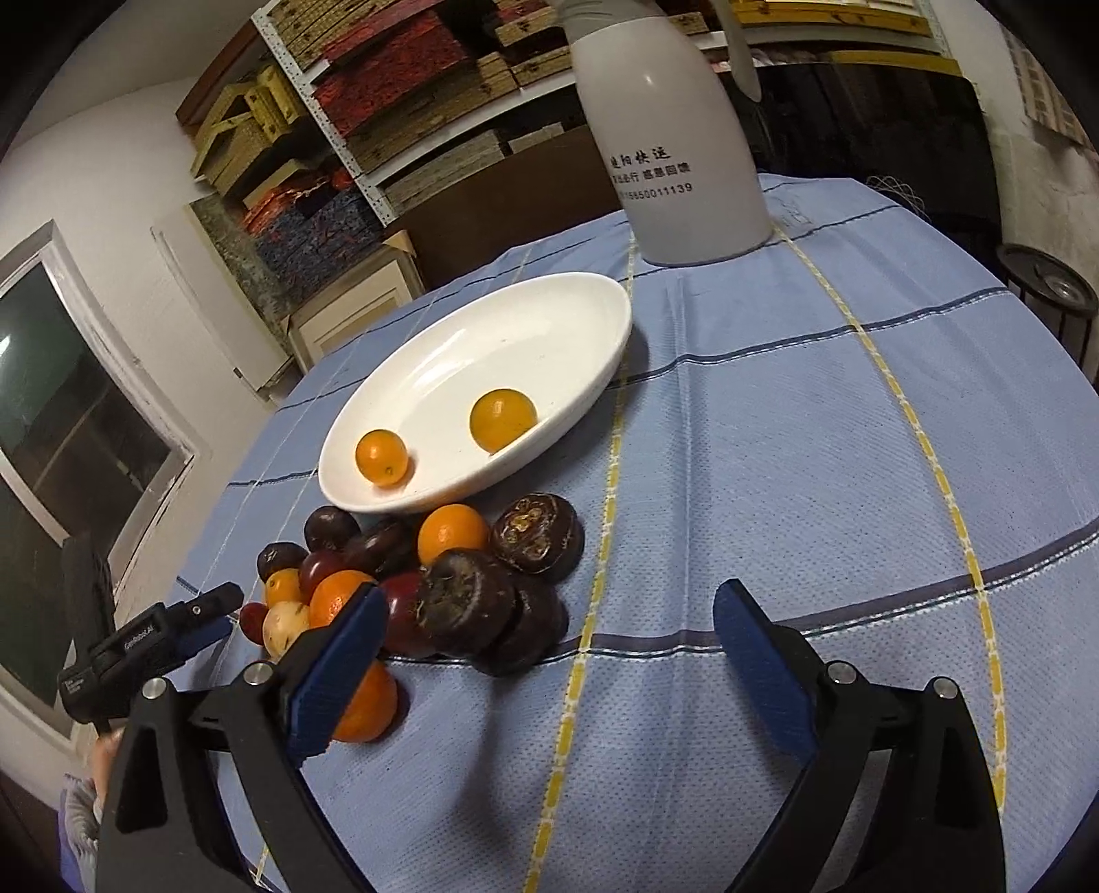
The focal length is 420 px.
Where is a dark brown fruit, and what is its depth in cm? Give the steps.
Location: (536, 534)
Endpoints: (506, 509), (577, 563)
Span in pixels = √((577 - 506)² + (563 - 509)²) = 89 px
Actual span ≈ 4.1 cm
Distance = focal length · actual span / span in pixels = 420 · 4.1 / 89 = 19.3 cm
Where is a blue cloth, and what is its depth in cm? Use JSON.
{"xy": [776, 466], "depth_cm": 16.8}
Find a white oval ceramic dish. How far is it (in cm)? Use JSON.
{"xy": [547, 336], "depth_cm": 33.0}
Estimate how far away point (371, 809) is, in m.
0.129
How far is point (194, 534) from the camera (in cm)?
100.1
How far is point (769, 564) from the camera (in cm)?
14.2
